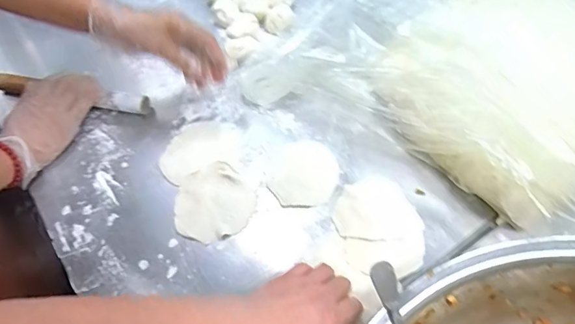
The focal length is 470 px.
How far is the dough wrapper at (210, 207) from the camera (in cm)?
56.5
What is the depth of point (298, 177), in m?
0.581
